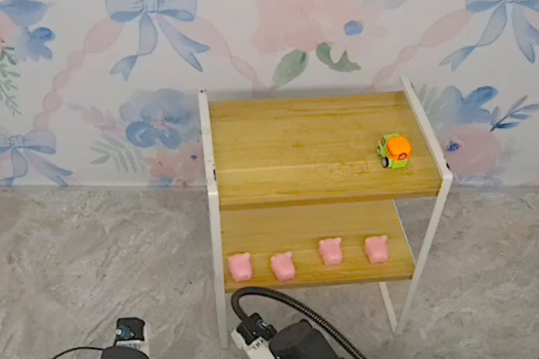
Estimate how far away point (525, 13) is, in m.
0.975
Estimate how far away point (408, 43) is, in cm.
101.8
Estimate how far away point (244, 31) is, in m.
1.010
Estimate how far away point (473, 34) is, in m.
1.008
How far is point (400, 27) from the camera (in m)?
0.994
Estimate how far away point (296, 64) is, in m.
1.053
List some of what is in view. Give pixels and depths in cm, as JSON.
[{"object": "green orange toy truck", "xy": [394, 149], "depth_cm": 76.7}]
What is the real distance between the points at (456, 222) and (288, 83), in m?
0.411
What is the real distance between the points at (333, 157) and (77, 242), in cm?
54.8
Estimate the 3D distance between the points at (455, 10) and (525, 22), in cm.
11.4
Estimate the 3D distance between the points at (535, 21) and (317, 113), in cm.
42.0
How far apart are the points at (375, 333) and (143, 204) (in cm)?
49.7
